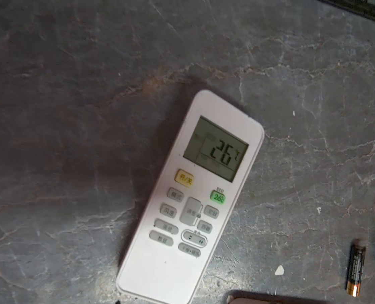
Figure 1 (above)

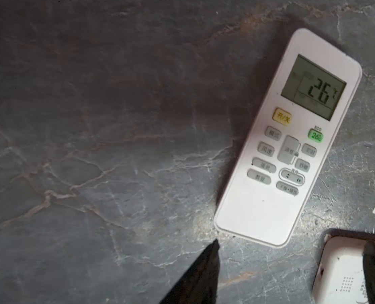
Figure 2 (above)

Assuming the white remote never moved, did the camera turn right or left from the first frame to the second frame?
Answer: left
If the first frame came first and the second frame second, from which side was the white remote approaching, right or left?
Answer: left
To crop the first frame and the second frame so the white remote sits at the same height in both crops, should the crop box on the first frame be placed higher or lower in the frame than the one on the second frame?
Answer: lower
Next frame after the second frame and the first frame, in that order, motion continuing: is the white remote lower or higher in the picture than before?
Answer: lower
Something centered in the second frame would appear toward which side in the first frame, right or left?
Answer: left
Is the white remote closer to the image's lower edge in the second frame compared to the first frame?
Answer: no
